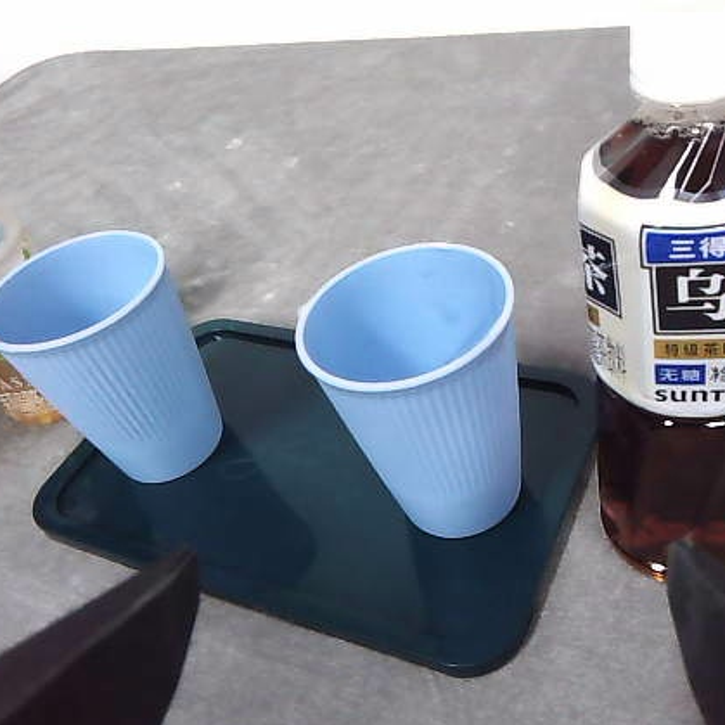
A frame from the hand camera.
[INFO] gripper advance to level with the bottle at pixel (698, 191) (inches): 3.7
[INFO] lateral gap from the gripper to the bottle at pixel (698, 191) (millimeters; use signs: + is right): 65
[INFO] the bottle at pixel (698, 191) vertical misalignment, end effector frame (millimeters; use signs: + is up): 46
